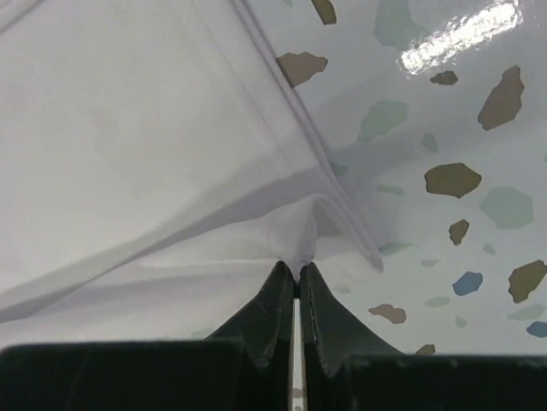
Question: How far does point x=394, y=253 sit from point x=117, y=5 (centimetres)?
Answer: 14.4

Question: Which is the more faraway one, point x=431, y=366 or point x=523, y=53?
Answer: point x=523, y=53

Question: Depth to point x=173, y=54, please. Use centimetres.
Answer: 15.1

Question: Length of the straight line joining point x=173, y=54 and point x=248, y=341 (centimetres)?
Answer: 11.1

